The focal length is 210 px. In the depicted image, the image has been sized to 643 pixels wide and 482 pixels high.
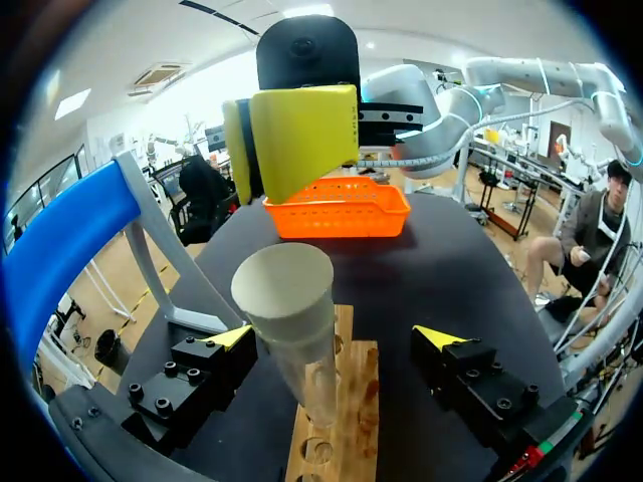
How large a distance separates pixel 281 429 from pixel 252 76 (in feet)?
16.028

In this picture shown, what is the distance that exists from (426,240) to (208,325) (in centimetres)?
43.9

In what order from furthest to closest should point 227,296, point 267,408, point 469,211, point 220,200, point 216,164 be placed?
point 469,211 → point 216,164 → point 220,200 → point 227,296 → point 267,408

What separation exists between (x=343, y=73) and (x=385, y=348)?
0.285 m

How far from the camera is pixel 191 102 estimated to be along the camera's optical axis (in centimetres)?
273.1

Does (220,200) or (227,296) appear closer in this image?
(227,296)

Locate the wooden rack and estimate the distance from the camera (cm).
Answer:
[354, 397], 18.6 cm

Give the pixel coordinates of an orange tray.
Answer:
[337, 215]

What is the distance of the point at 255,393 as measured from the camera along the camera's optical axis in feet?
0.663

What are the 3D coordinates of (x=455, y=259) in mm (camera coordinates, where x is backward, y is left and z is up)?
(-369, -242, -16)

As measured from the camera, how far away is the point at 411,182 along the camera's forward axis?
5.888 ft

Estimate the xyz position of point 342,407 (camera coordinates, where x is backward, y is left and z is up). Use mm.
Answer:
(-177, -10, -160)

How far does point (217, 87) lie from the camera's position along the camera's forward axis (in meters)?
2.844

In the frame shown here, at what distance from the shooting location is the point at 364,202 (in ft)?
1.238

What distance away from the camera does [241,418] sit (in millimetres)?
173

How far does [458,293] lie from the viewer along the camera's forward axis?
30.3 centimetres

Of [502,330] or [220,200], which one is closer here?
[502,330]

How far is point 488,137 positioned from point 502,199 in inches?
63.95

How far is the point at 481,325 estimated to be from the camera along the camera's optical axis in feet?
0.808
